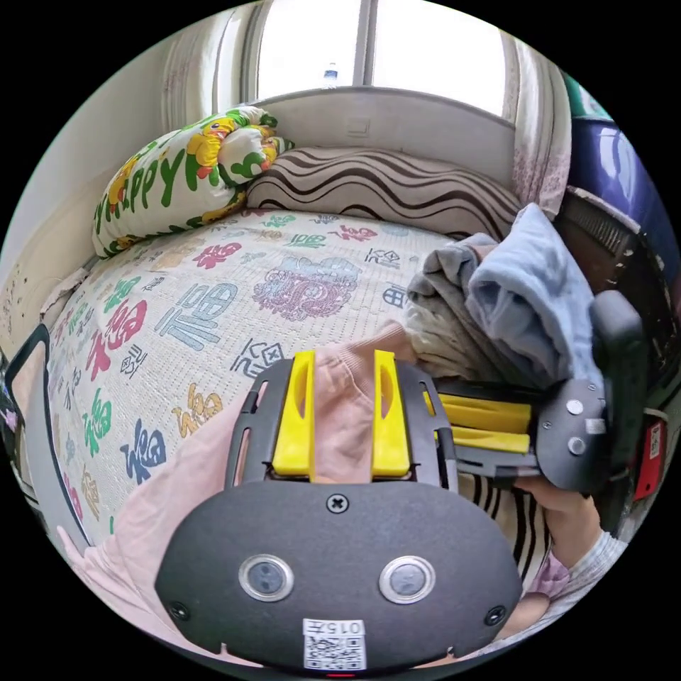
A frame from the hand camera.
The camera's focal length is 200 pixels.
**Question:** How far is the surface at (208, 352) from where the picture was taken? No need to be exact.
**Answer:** 0.23 meters, roughly.

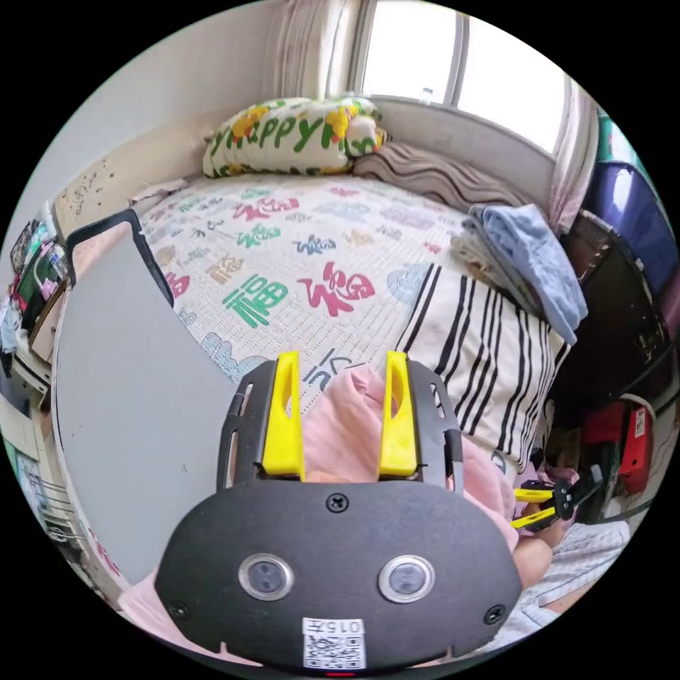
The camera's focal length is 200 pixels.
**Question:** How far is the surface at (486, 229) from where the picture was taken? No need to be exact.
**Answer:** 0.33 meters, roughly.

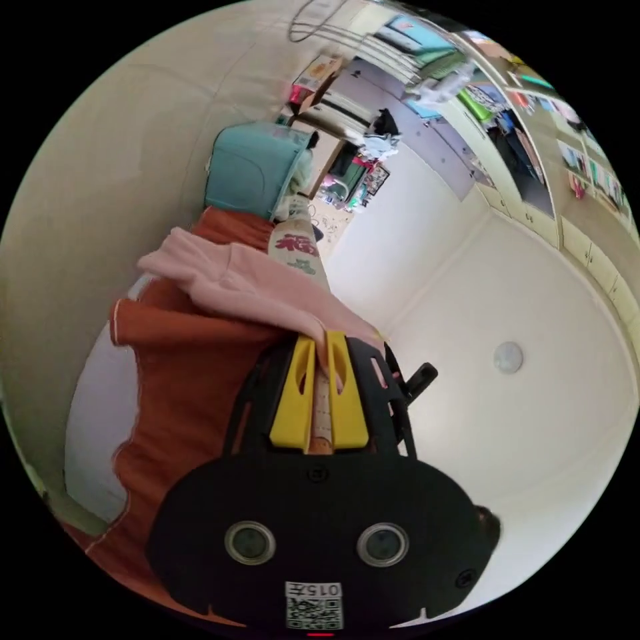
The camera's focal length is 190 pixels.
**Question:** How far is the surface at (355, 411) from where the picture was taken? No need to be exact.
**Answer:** 0.07 meters, roughly.

